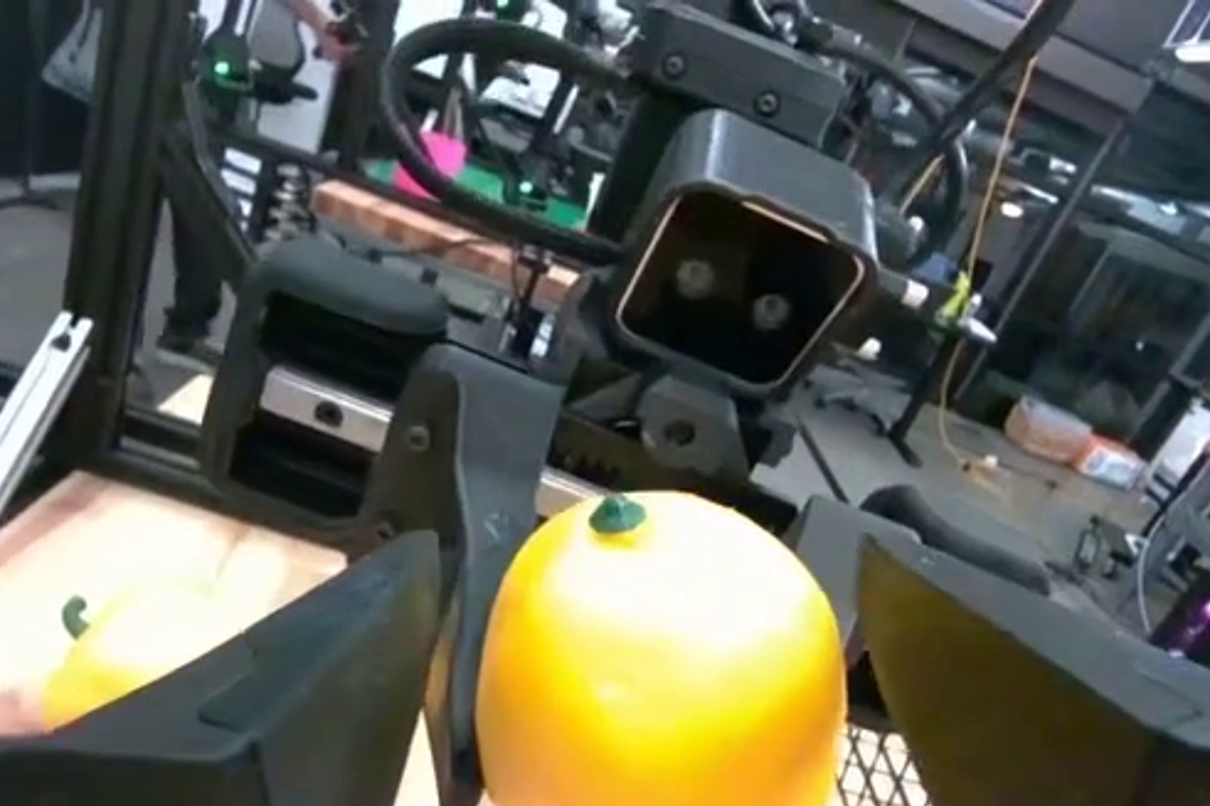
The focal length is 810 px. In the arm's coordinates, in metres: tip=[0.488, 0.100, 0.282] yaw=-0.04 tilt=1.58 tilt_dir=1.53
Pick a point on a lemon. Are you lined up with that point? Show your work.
Lemon: at (661, 654)
Spot straight below the gripper: (668, 575)
Error right in the picture ≈ -0.002 m
Error up in the picture ≈ -0.018 m
Picture right, in the arm's axes = (cos(yaw), sin(yaw)) = (cos(-0.04), sin(-0.04)) = (0.999, -0.040)
Picture up, in the arm's axes = (-sin(yaw), cos(yaw)) = (0.040, 0.999)
Move = error right × picture right + error up × picture up = -0.002 × (0.999, -0.040) + (-0.018) × (0.040, 0.999) = (-0.003, -0.018) m
Goal = tip + move = (0.488, 0.100) + (-0.003, -0.018) = (0.485, 0.082) m
Length of the move = √((-0.003)² + (-0.018)²) = 0.018 m
Lined up (within 0.02 m)? 0.018 < 0.02, so yes
